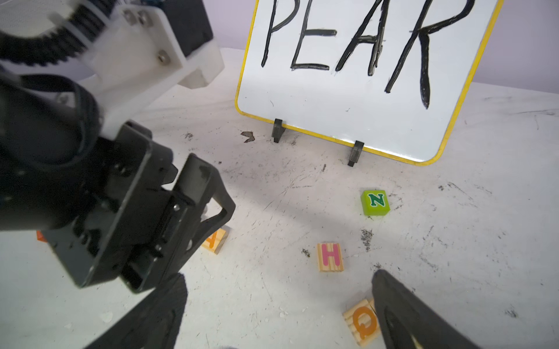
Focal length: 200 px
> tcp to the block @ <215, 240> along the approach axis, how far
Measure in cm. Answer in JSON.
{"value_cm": 13.5}
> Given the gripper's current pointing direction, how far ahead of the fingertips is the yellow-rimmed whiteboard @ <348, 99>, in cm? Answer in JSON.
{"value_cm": 26.6}
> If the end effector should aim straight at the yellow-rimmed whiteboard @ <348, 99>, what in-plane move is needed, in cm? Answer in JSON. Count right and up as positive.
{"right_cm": 11.3, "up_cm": 4.3}
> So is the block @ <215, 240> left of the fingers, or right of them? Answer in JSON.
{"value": "left"}
